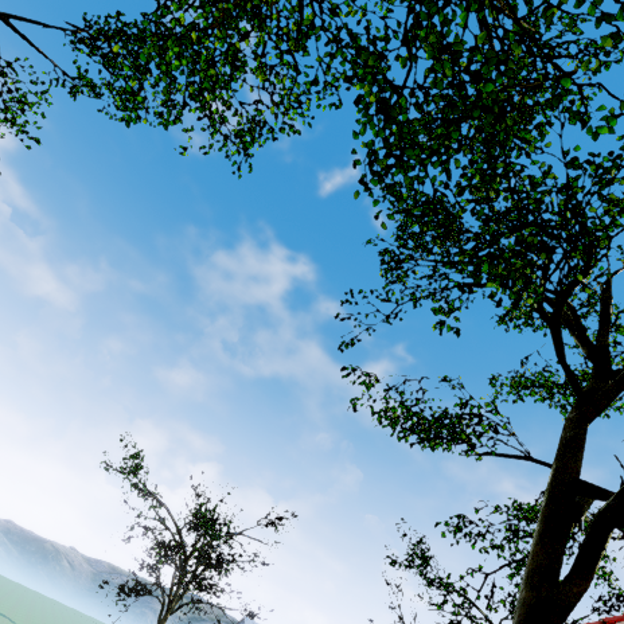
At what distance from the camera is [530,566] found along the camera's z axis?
6.92m

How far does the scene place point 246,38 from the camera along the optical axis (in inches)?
503

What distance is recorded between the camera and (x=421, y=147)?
859 centimetres

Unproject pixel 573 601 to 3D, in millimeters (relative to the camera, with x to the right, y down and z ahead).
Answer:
(4003, 4412, 6253)

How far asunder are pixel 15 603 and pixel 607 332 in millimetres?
72557

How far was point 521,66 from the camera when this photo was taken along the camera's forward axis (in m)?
15.7

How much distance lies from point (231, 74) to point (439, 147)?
6933 mm

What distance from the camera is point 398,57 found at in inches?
305

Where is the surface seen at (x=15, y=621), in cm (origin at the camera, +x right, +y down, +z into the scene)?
(-2682, 2826, 3963)

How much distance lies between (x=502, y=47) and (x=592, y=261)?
4.32 m

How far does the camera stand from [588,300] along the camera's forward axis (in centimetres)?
1310

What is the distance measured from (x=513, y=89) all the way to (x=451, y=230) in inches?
122

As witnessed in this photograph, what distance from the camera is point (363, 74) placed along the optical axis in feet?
25.3

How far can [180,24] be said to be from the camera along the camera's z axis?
1111cm

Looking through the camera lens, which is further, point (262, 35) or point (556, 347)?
point (262, 35)

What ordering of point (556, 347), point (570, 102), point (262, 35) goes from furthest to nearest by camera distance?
point (262, 35), point (556, 347), point (570, 102)

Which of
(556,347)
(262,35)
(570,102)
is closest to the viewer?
(570,102)

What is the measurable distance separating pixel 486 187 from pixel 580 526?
11.8 meters

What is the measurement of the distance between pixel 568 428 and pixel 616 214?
13.7 ft

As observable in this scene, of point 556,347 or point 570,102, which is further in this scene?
point 556,347

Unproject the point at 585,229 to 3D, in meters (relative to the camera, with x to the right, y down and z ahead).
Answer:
(5.46, -1.64, 8.35)

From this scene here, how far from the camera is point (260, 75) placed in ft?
40.8
